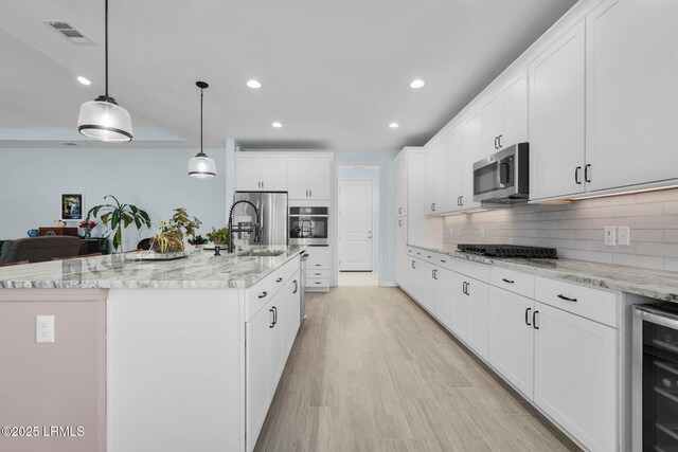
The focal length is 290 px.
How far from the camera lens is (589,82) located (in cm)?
164

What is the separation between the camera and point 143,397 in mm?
1225

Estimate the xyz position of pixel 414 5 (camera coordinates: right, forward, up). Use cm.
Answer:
(53, 204, 154)

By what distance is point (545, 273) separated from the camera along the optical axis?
1592mm

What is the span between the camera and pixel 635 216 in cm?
170

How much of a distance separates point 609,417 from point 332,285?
4594 mm

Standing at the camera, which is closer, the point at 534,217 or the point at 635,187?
the point at 635,187

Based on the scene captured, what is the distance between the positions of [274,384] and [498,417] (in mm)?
1360

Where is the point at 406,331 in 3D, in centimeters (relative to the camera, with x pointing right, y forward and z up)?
(73, 318, -115)

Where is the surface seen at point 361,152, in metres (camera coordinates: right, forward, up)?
(0.45, 5.77, 1.44)

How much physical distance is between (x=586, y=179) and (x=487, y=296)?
1003 mm

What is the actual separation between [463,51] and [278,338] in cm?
279

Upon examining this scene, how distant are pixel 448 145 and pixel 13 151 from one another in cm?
825

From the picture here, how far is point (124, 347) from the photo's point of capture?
123 cm

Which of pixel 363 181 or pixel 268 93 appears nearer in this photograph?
pixel 268 93

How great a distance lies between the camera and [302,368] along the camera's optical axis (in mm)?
2336

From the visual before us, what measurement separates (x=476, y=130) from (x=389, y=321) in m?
2.32

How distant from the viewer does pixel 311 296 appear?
4.80 meters

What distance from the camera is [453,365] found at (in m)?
2.40

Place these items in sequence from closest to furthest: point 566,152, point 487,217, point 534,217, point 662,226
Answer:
1. point 662,226
2. point 566,152
3. point 534,217
4. point 487,217

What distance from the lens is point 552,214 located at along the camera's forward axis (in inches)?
92.6

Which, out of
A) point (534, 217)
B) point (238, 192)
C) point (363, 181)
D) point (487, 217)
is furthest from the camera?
point (363, 181)

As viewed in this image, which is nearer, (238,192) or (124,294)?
(124,294)
